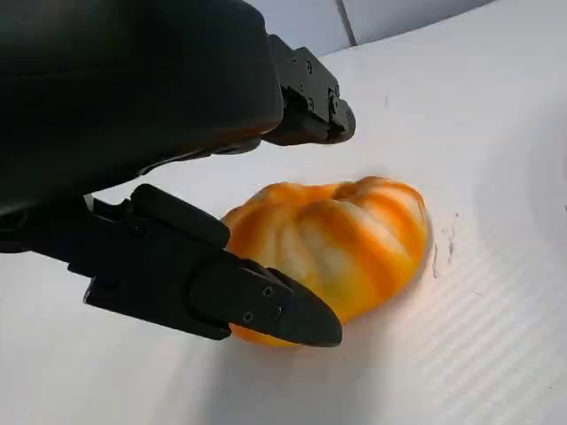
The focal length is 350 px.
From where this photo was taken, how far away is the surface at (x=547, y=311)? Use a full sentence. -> The surface at (x=547, y=311) appears at a camera distance of 117 millimeters.
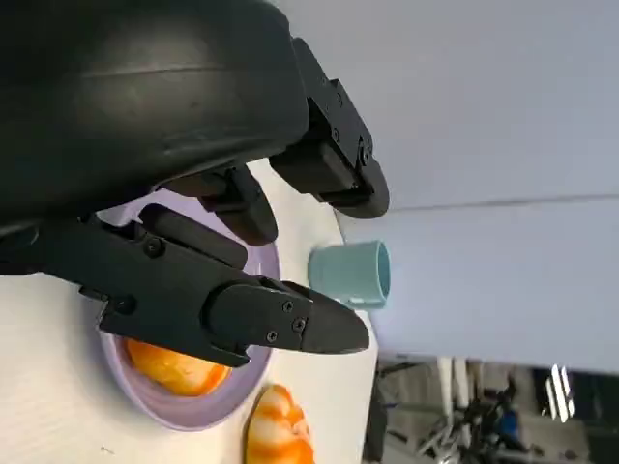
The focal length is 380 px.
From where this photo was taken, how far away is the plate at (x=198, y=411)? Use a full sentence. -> The plate at (x=198, y=411) appears at a camera distance of 271 millimeters.
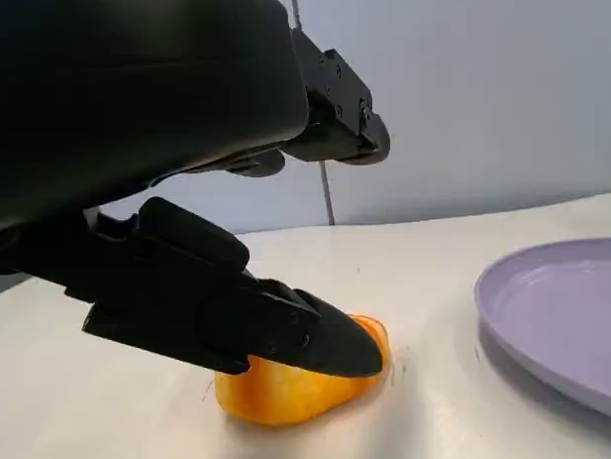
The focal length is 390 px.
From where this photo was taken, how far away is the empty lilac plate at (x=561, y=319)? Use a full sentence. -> The empty lilac plate at (x=561, y=319) appears at a camera distance of 238 millimeters.
